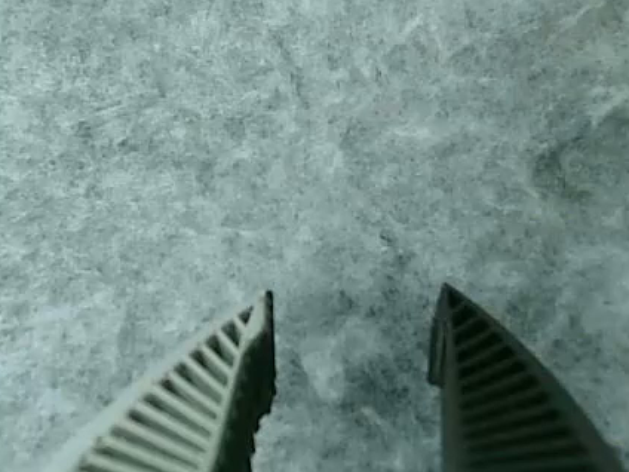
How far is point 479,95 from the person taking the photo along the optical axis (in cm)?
15.2

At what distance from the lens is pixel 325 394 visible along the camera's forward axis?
0.462ft

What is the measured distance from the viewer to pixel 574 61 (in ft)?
0.50

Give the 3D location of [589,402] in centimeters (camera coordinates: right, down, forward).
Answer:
(5.7, 3.5, 13.7)

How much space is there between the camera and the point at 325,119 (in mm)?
153

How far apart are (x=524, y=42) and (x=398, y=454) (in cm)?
9.7

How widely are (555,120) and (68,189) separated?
0.11 m

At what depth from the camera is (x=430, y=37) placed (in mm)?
155

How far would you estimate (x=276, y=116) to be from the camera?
15.4 centimetres

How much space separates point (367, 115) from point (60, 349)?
0.08 m

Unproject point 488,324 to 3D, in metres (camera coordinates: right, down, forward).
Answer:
(0.030, 0.015, 0.114)

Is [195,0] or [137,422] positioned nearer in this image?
[137,422]

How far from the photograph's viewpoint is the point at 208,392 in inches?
4.04

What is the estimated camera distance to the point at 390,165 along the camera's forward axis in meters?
0.15

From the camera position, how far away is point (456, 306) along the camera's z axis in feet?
0.40

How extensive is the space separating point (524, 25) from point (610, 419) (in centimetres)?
9.0

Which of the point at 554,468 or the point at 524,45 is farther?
the point at 524,45

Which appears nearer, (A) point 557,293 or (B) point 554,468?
(B) point 554,468

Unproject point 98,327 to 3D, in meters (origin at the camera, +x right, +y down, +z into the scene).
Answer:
(-0.046, 0.020, 0.147)

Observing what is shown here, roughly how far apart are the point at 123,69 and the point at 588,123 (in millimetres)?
107
